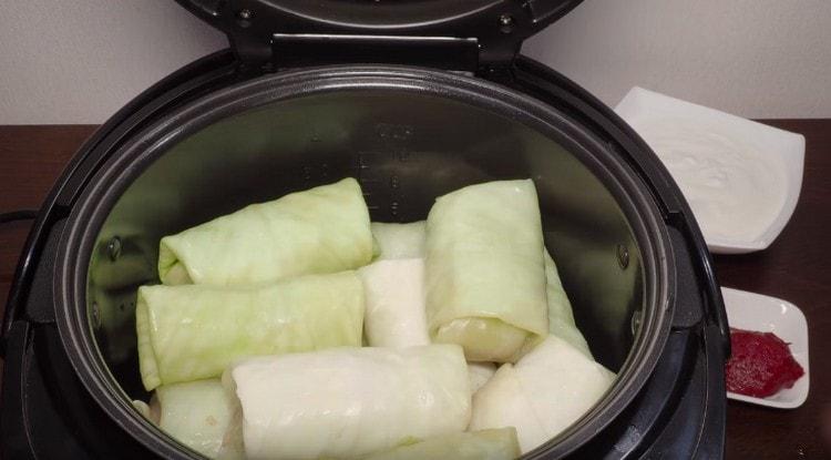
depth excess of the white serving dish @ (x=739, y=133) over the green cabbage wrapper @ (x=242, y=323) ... 0.166m.
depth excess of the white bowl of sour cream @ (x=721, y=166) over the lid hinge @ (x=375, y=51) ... 0.111m.
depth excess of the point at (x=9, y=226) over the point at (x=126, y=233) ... 0.121m.
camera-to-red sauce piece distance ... 0.576m.
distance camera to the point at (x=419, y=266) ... 0.543m.
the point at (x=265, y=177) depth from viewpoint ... 0.560m.
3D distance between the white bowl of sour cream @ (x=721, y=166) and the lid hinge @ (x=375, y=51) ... 0.222m.
